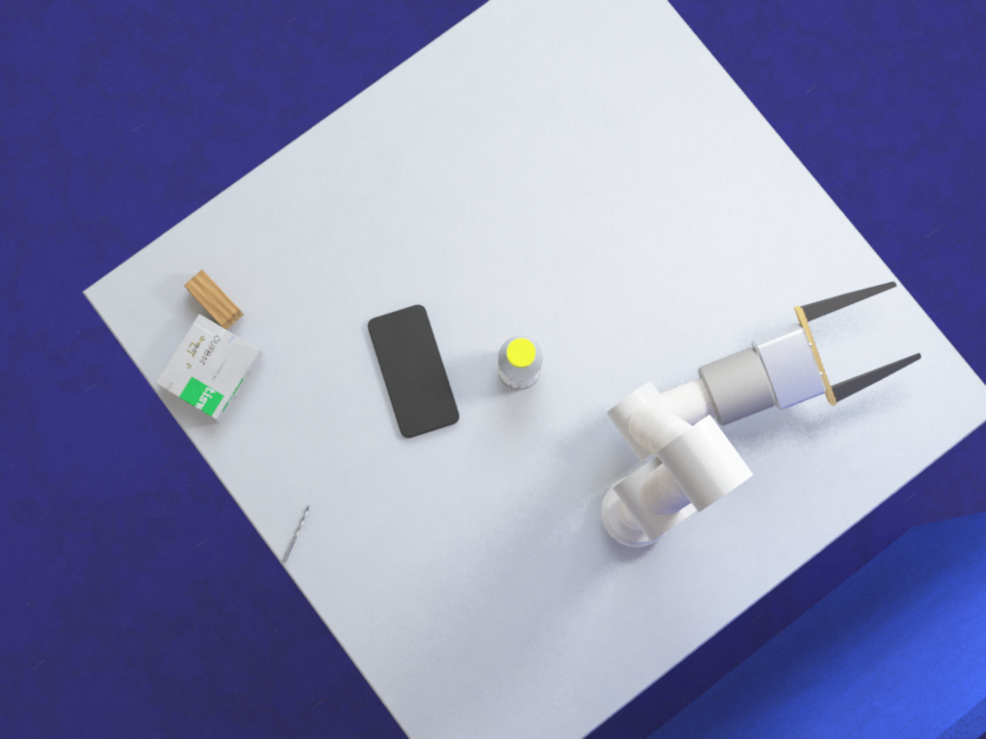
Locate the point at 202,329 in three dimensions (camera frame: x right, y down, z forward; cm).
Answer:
(-31.9, -4.4, 161.0)

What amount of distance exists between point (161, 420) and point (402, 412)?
0.791 m

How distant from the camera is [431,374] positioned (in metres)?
1.622

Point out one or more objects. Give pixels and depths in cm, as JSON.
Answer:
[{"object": "bottle", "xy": [520, 363], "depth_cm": 152.4}]

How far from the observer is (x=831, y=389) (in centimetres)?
152.6

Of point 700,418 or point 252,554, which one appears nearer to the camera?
point 700,418

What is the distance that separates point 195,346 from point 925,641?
831 millimetres

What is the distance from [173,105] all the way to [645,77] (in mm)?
977

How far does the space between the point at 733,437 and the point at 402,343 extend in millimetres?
381

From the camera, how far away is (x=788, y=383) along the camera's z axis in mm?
1518

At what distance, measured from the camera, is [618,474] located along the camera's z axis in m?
1.612

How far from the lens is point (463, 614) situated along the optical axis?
158.6cm

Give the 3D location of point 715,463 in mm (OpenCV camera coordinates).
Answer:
(190, 80, 1247)

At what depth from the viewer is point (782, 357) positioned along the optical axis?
1.512 metres

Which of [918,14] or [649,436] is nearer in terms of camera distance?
[649,436]

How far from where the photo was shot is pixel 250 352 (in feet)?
5.267

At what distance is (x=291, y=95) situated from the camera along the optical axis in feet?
7.790
